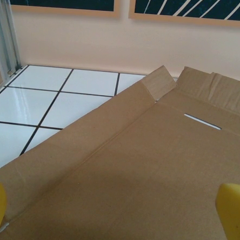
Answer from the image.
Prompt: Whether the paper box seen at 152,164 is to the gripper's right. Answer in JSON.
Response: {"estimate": true}

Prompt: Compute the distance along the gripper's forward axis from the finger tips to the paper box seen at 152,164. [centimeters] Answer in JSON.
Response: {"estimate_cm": 13.3}

